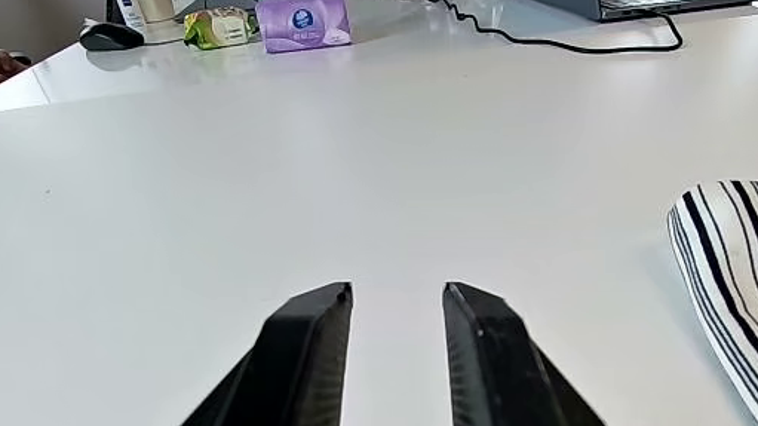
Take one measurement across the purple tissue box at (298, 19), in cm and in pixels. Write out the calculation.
Actual size ≈ 11.5 cm
Opposite edges: (260, 24), (346, 14)
Size in the image = √((346 - 260)² + (24 - 14)²) = 87 px
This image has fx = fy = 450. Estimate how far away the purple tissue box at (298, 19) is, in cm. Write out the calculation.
Depth = focal length × actual size / size in the image = 450 × 11.5 / 87 = 59.5 cm
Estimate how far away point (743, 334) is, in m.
0.172
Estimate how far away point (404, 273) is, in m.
0.233
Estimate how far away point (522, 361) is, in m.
0.067
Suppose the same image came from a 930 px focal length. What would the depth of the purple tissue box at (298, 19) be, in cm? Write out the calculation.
Depth = focal length × actual size / size in the image = 930 × 11.5 / 87 = 122.9 cm
